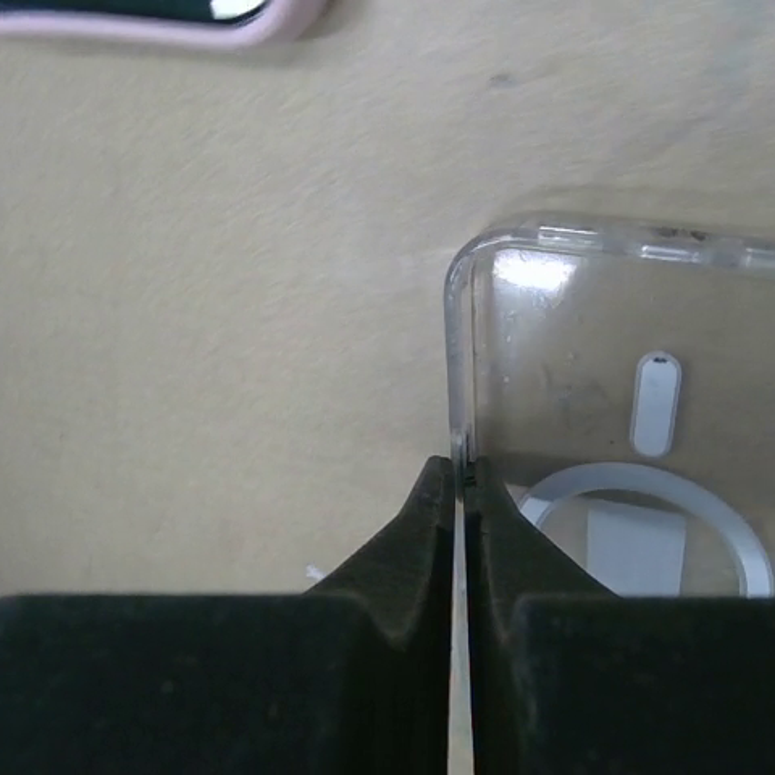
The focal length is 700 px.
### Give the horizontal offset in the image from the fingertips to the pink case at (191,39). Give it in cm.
4 centimetres left

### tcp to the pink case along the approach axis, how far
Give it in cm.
3 centimetres

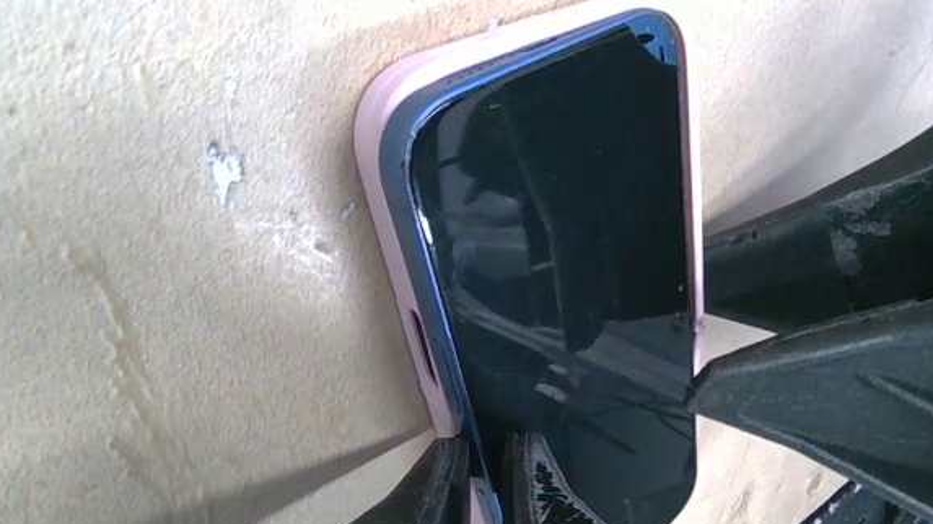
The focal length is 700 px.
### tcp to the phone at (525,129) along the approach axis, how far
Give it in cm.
3 centimetres

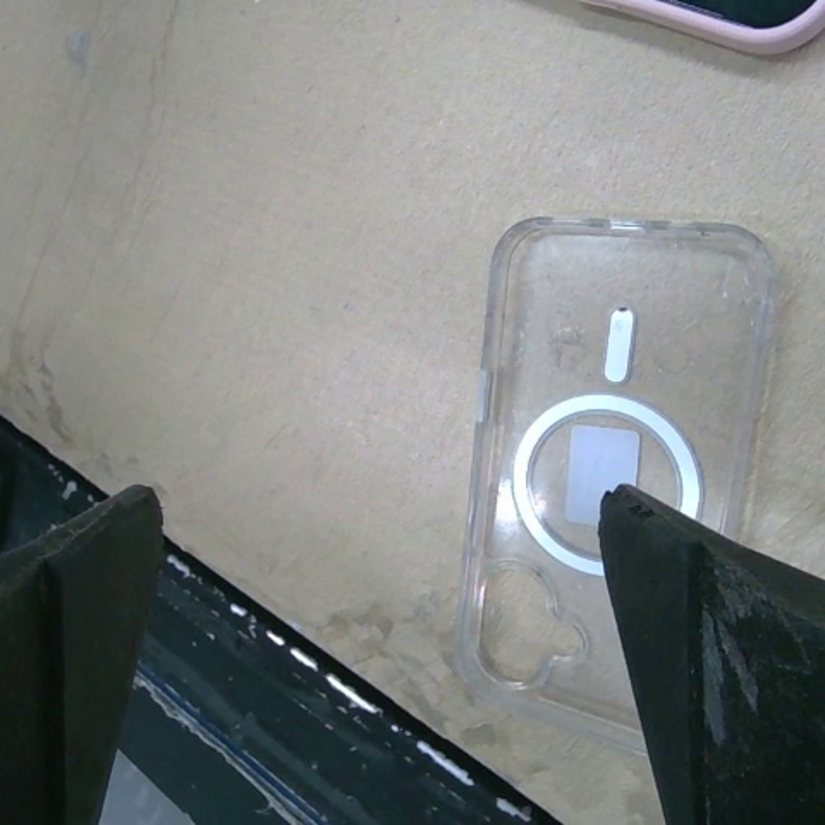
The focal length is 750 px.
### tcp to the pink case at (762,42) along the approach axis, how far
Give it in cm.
10 centimetres

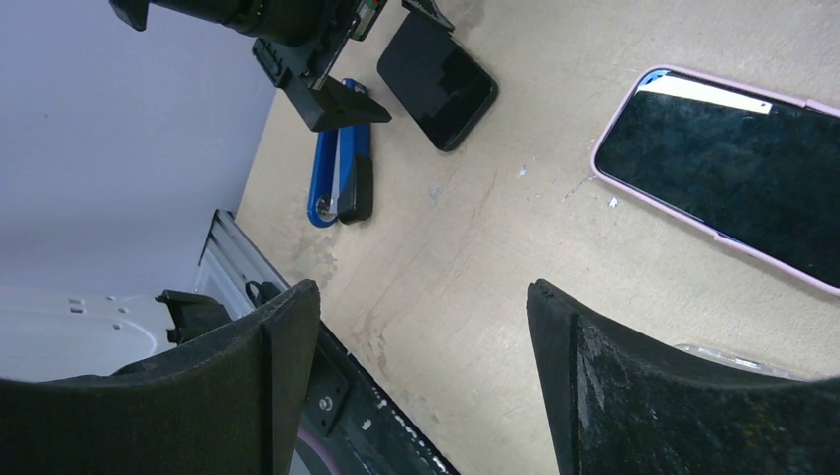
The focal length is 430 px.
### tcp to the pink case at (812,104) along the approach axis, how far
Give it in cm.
10 centimetres

